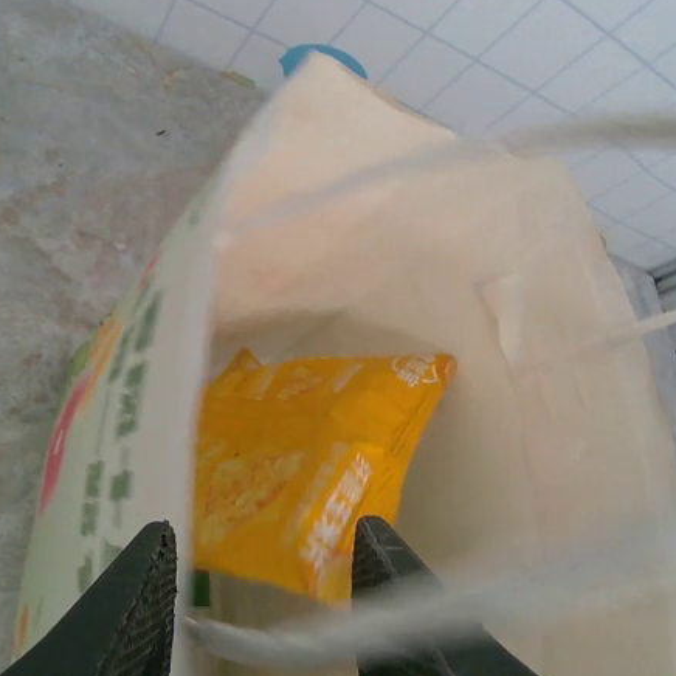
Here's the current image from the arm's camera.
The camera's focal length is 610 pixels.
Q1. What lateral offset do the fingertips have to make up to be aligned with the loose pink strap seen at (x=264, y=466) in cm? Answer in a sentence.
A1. I'd need a view that shows the loose pink strap, and this one doesn't.

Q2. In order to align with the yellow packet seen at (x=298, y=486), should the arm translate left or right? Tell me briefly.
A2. The yellow packet seen at (x=298, y=486)? right.

